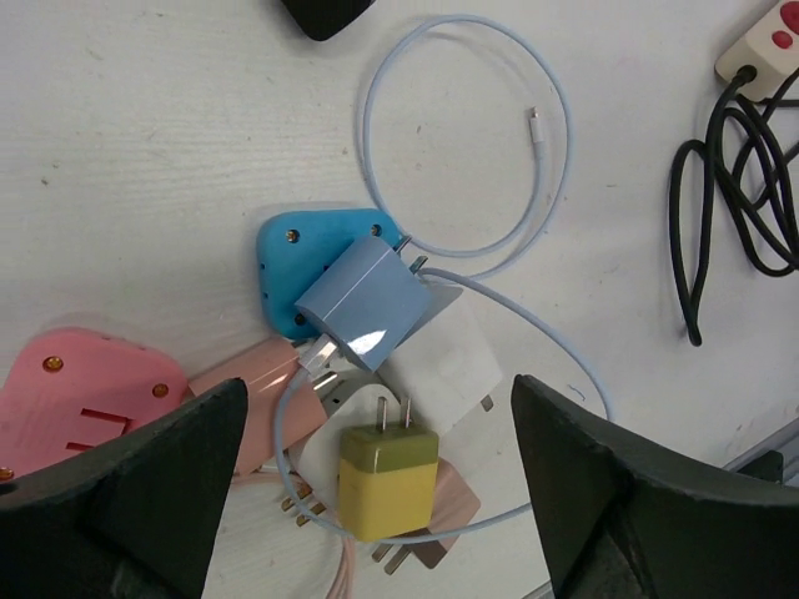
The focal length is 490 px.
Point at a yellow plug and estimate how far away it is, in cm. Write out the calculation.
Pixel: (390, 462)
Edges: (339, 468), (435, 471)
Span in pixels = √((435 − 339)² + (471 − 468)²) = 96 px
Real span ≈ 4.4 cm
Distance from the camera = focal length × real span / span in pixels = 490 × 4.4 / 96 = 22.5 cm
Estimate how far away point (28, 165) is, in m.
0.168
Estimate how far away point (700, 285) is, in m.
0.393
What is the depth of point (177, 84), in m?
0.189
